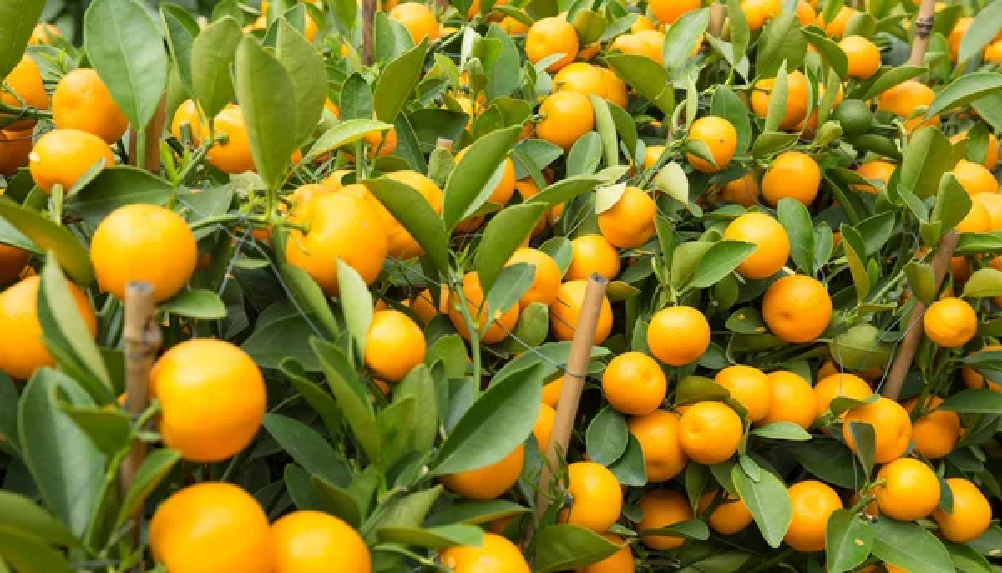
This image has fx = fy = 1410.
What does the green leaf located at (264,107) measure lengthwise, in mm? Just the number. 62
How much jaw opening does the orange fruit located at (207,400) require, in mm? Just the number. 45
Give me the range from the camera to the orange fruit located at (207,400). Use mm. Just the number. 512
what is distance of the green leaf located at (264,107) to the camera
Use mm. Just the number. 576
